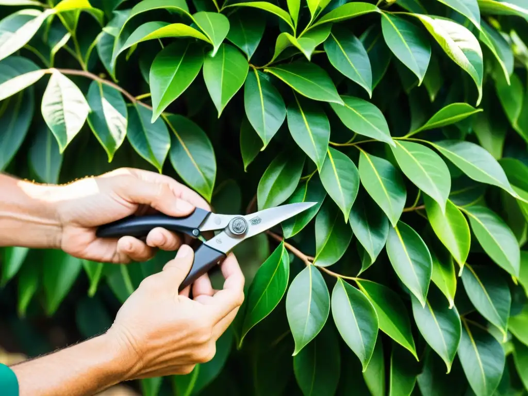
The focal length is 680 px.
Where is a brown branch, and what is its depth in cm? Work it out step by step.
Location: (99, 80)
Edges: (47, 68), (151, 108)
Size in the image = √((151 − 47)² + (108 − 68)²) = 111 px
Actual size ≈ 10.7 cm
Depth = focal length × actual size / size in the image = 680 × 10.7 / 111 = 65.5 cm
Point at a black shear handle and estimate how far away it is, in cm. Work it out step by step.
Location: (151, 223)
Edges: (96, 231), (204, 219)
Size in the image = √((204 − 96)² + (231 − 219)²) = 109 px
Actual size ≈ 10.1 cm
Depth = focal length × actual size / size in the image = 680 × 10.1 / 109 = 63.0 cm
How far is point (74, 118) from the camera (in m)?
0.60
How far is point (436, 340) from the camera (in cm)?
60.8
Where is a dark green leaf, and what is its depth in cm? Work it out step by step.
Location: (307, 306)
Edges: (301, 360), (311, 265)
Size in the image = √((311 − 301)² + (360 − 265)²) = 96 px
Actual size ≈ 8.3 cm
Depth = focal length × actual size / size in the image = 680 × 8.3 / 96 = 58.8 cm
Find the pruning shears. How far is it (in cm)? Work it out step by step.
Location: (203, 224)
Edges: (97, 235), (314, 203)
Size in the image = √((314 − 97)² + (235 − 203)²) = 219 px
Actual size ≈ 20.2 cm
Depth = focal length × actual size / size in the image = 680 × 20.2 / 219 = 62.7 cm
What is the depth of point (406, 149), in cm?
60.4
